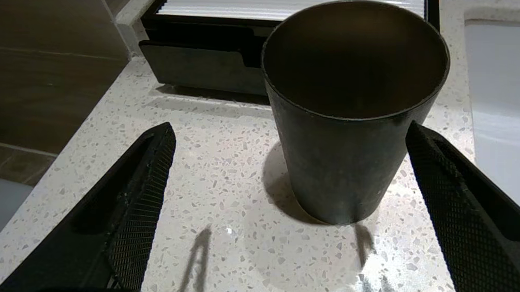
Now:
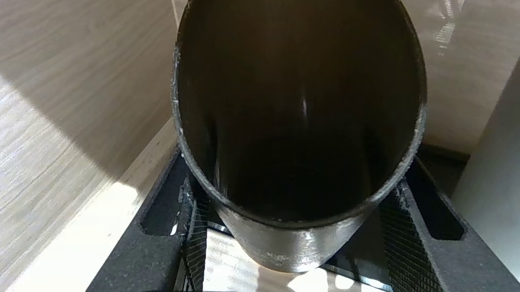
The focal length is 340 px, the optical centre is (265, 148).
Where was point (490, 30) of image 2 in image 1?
out of view
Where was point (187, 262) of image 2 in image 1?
on the gripper
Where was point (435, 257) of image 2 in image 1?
on the gripper
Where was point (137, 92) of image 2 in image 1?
out of view
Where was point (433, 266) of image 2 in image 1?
on the gripper
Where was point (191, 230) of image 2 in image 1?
on the gripper
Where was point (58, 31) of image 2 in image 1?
out of view
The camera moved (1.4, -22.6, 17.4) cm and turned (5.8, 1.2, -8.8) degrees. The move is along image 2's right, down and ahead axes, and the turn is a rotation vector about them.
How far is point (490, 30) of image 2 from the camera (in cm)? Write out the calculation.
Match in image 1: out of view, so can't triangulate
Depth ≈ 17.1 cm
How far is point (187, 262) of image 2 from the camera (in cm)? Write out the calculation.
Match in image 1: it moves with the camera, so can't triangulate
Depth ≈ 7.0 cm
